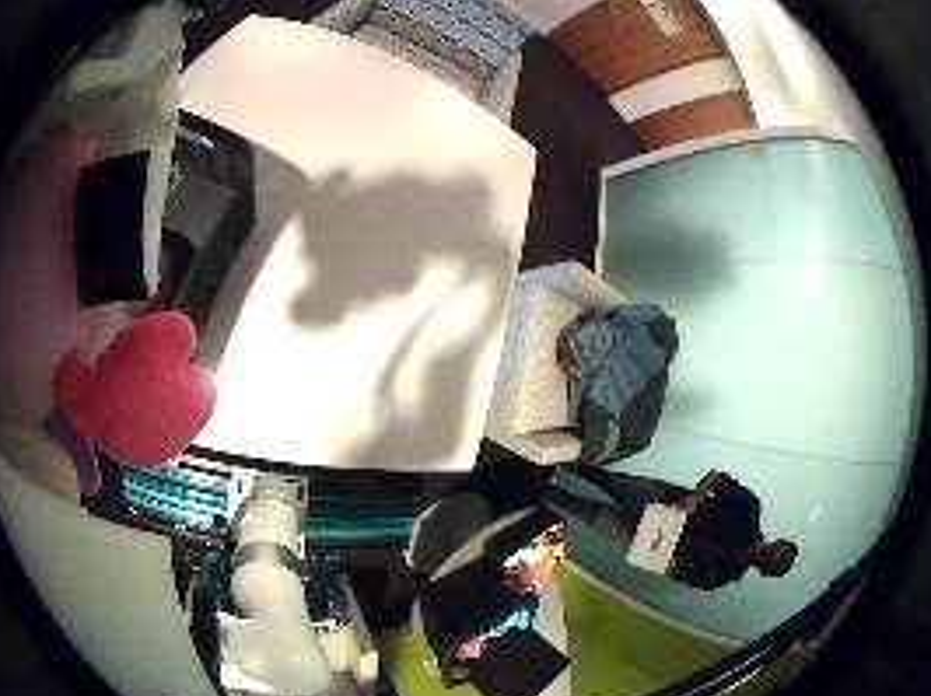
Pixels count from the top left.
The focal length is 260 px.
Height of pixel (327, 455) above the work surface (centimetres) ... 0.0
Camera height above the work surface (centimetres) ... 41.0
